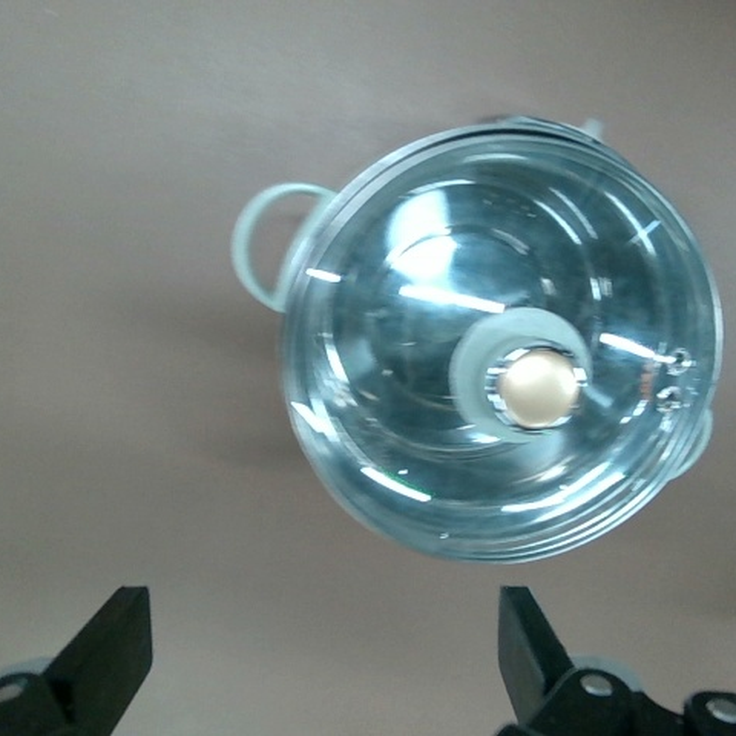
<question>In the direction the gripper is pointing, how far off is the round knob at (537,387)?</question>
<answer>0.114 metres</answer>
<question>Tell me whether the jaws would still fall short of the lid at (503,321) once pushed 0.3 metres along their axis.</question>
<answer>no</answer>
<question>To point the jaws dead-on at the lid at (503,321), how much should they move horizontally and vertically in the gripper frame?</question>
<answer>right by 0.080 metres, up by 0.077 metres</answer>
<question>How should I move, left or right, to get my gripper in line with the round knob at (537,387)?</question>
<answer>right</answer>
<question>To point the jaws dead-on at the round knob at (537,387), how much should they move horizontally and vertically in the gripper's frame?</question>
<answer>right by 0.090 metres, up by 0.047 metres</answer>
